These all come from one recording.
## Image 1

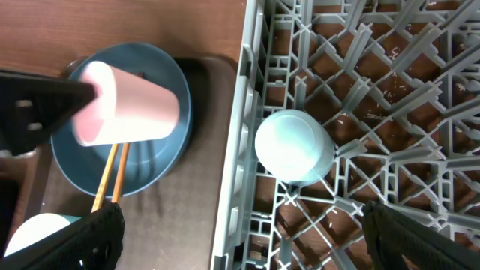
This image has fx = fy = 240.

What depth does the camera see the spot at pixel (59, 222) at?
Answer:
around 31.3 centimeters
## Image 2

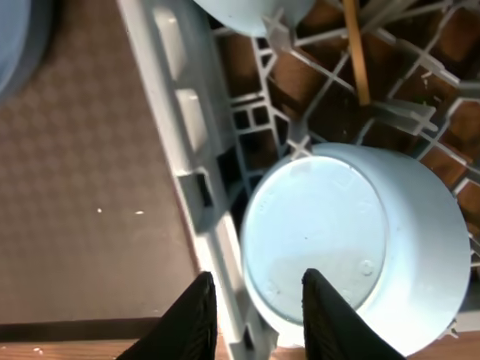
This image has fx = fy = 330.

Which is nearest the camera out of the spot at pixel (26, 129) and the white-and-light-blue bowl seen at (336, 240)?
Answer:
the white-and-light-blue bowl seen at (336, 240)
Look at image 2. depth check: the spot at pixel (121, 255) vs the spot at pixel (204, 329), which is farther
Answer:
the spot at pixel (121, 255)
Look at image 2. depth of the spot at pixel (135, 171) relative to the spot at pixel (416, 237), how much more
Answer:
around 12.4 centimeters
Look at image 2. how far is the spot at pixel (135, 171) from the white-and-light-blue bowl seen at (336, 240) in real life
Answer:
around 17.4 centimeters
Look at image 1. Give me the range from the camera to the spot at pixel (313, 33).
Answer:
around 30.2 centimeters
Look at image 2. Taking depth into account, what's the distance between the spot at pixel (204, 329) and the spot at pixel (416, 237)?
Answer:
around 10.2 centimeters
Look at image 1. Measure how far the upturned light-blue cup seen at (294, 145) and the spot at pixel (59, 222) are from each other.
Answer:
around 32.0 centimeters
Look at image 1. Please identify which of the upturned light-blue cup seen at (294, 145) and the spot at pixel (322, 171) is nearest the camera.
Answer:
the upturned light-blue cup seen at (294, 145)
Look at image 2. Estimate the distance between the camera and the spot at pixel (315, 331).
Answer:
around 7.8 centimeters
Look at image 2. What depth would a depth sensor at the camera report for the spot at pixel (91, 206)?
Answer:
around 27.6 centimeters
